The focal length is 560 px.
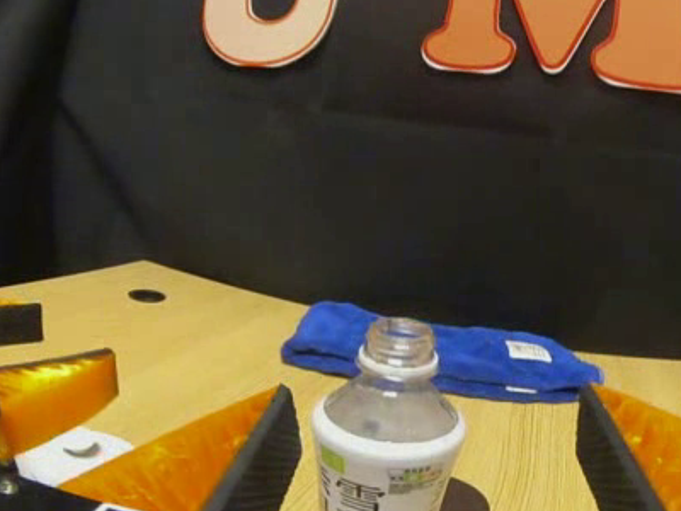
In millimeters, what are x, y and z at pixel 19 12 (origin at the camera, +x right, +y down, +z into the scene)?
(-615, -451, 780)

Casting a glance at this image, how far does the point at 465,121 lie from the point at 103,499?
1.866 feet

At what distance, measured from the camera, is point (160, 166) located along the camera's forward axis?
33.10 inches

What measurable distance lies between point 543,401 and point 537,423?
0.04 m

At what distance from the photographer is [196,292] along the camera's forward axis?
29.96 inches

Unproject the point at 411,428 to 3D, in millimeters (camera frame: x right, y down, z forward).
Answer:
(23, 72, 190)

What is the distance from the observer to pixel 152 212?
0.87 metres

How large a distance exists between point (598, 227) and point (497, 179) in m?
0.13

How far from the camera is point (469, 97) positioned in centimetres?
57.2

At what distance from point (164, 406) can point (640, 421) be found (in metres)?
0.42

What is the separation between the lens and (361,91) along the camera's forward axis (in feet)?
2.10

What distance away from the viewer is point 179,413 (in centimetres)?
44.4

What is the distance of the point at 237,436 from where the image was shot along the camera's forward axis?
0.434 feet

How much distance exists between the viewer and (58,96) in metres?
0.94

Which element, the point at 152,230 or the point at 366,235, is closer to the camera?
the point at 366,235

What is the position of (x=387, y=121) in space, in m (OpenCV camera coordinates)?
(0.054, -0.180, 0.631)

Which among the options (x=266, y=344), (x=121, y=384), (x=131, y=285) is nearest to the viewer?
(x=121, y=384)

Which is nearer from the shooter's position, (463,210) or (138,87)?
(463,210)

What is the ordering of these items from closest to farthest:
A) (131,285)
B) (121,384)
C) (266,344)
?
1. (121,384)
2. (266,344)
3. (131,285)

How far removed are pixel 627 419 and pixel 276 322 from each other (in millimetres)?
580

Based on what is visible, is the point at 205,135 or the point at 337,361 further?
the point at 205,135

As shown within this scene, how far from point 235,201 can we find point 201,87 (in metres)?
0.20

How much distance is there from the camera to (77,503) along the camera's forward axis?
8.5 cm
